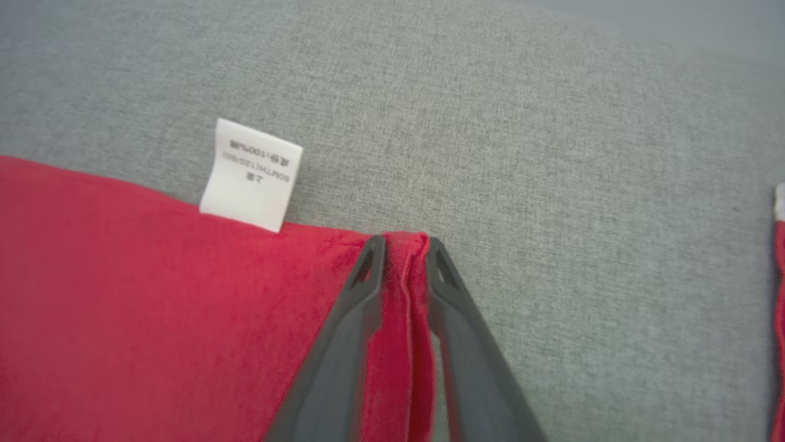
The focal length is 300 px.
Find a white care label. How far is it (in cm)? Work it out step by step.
Pixel: (246, 195)
Endpoints: (213, 166), (292, 187)
Size in pixels = √((292 − 213)² + (187 − 166)²) = 82 px
True size ≈ 2.6 cm
Distance from the camera = focal length × true size ÷ size in pixels = 300 × 2.6 ÷ 82 = 9.5 cm
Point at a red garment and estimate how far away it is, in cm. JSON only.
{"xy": [167, 301], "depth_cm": 9.5}
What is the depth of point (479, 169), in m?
0.121
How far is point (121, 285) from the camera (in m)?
0.096
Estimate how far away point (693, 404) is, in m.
0.097
